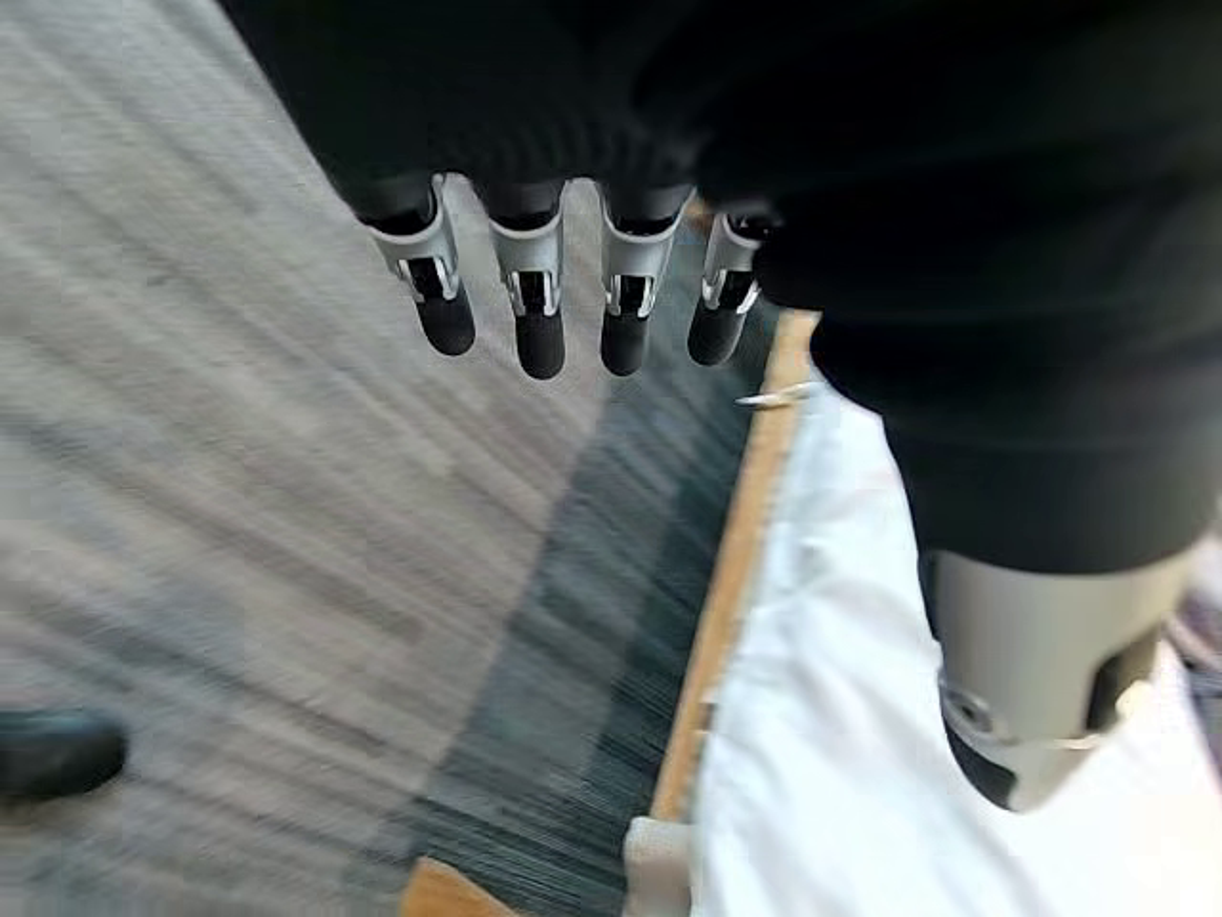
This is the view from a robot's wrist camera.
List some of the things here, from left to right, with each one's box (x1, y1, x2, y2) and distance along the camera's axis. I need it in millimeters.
- black shoe: [0, 709, 128, 802]; 438 mm
- white cloth: [693, 382, 1222, 917]; 394 mm

